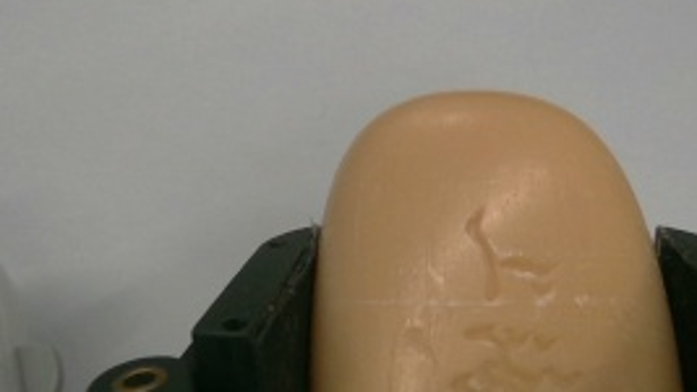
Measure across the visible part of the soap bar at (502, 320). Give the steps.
Real size ≈ 5.3 cm
Edges: (314, 320), (669, 320)
Size in pixels = 669 − 314 = 355 px
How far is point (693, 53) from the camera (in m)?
0.287
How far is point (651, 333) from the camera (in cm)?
8.1
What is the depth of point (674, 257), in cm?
8.9
